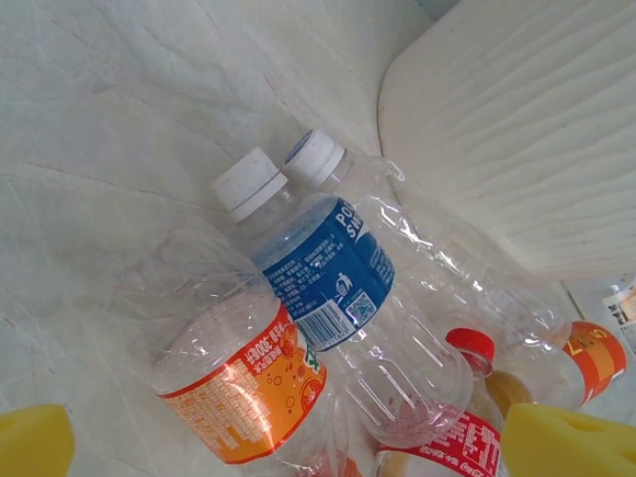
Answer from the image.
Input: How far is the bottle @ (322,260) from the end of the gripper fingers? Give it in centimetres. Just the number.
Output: 9.5
